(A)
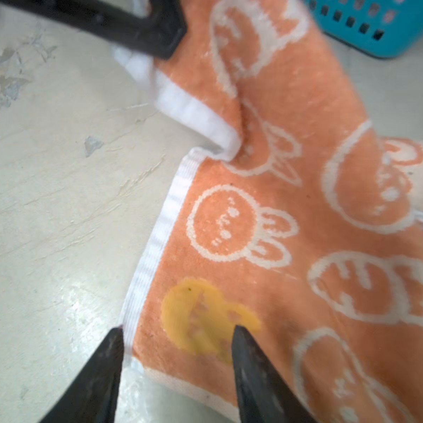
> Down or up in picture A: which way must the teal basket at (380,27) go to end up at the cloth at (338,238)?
down
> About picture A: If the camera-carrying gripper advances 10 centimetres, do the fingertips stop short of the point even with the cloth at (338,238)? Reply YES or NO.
NO.
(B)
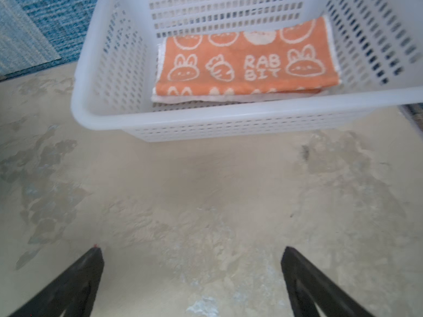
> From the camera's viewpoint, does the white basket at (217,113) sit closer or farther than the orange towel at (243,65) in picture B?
closer
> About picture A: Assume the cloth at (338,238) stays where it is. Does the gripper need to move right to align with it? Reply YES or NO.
YES.
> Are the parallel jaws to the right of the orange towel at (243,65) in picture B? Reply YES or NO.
NO.
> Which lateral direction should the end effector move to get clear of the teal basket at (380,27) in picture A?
left
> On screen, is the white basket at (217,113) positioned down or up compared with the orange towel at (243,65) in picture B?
down
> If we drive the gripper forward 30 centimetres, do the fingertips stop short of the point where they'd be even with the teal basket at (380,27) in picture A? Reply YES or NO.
NO.
